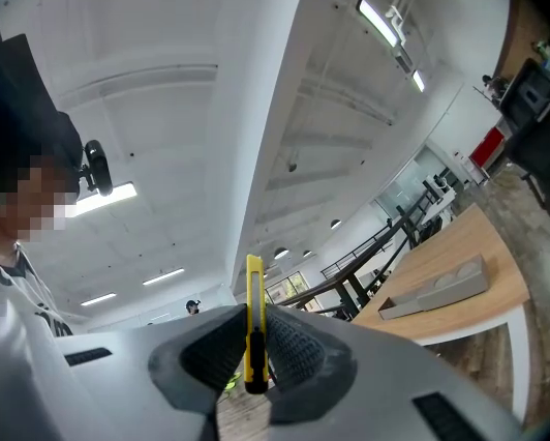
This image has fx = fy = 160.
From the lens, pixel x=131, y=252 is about 3.19 m away.
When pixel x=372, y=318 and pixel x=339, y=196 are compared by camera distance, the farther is pixel x=339, y=196.
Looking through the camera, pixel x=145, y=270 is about 4.05 m away.
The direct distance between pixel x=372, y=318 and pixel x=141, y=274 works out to 6.19 m.
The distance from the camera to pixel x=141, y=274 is 4.02 m.
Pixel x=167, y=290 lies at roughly 4.49 m from the camera.
